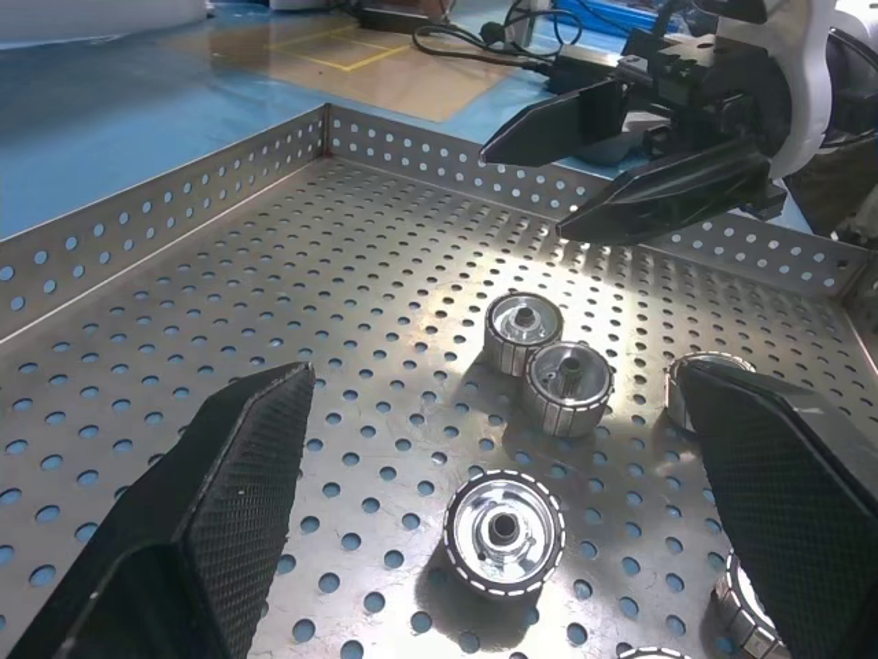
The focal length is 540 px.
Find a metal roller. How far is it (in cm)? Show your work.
Position in the image: (523, 321)
Edges: (487, 357), (547, 299)
Size in pixels = sqrt((547 - 487)^2 + (357 - 299)^2) = 83 px
Real size ≈ 3.8 cm
Depth = focal length * real size / size in pixels = 540 * 3.8 / 83 = 24.7 cm
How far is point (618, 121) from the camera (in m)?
0.251
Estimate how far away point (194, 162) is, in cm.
30.5
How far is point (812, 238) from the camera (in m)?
0.348
